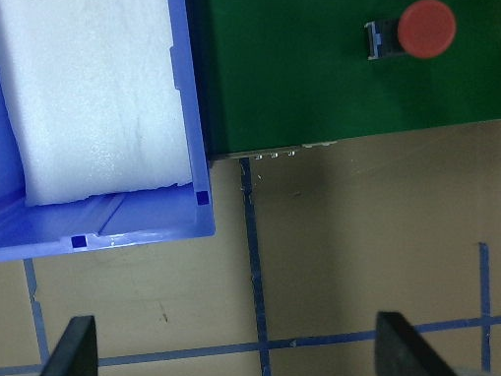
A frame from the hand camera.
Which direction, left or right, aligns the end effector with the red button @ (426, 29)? right
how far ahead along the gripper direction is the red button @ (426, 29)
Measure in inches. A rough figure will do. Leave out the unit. 7
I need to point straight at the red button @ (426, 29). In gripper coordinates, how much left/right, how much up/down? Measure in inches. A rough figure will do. right by 6, then up by 5
